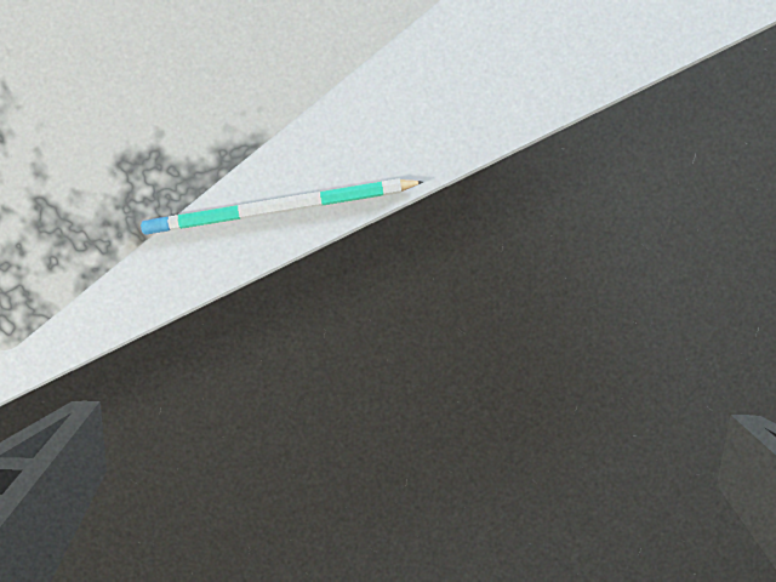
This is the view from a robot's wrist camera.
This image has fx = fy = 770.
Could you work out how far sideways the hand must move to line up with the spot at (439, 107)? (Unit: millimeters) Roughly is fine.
Right 32 millimetres.
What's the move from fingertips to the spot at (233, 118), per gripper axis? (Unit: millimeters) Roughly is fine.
Left 71 millimetres / up 24 millimetres / forward 273 millimetres.
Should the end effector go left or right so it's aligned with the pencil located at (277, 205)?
Left.
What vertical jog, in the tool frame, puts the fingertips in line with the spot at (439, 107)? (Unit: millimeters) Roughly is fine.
Up 29 millimetres.
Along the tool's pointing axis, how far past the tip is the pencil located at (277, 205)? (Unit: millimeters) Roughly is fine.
266 millimetres.
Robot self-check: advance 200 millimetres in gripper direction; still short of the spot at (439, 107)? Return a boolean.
True
